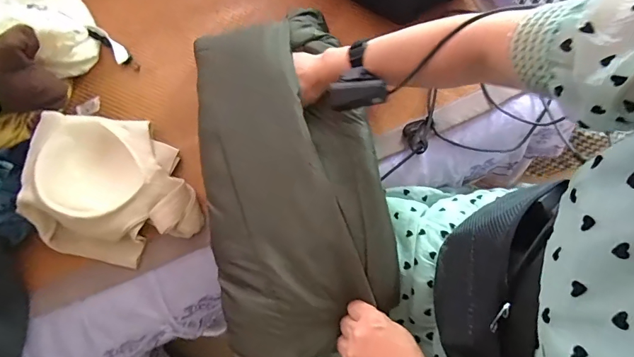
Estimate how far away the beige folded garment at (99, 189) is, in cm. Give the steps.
Opposite edges: (16, 206), (200, 206)
Actual span ≈ 26.2 cm
Span in the image = 200 - 16 = 184 px
Focal length ≈ 400 px
Depth = focal length * actual span / span in the image = 400 * 26.2 / 184 = 57.0 cm
